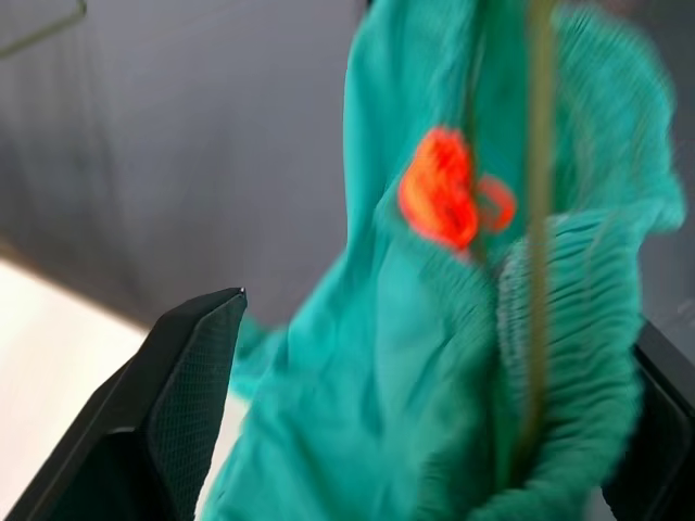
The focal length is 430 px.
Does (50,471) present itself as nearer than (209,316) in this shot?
Yes

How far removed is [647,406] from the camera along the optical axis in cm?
6.3

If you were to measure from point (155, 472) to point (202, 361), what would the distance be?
2.0cm

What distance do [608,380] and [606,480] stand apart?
0.61 inches

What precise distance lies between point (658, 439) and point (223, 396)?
7.7 centimetres

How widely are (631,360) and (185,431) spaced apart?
72 millimetres

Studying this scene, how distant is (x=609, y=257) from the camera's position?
66 mm

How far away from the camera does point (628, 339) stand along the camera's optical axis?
0.07 metres

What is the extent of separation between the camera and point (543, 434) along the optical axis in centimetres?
6.7

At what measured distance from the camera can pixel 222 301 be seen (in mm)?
91

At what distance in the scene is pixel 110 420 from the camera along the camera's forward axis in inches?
2.37

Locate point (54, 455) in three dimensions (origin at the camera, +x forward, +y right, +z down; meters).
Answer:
(0.059, -0.040, 0.027)

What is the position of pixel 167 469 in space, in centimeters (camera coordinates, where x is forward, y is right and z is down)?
(6.5, -2.7, 3.2)

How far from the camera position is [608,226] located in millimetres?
67

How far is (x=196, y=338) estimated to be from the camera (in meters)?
0.08
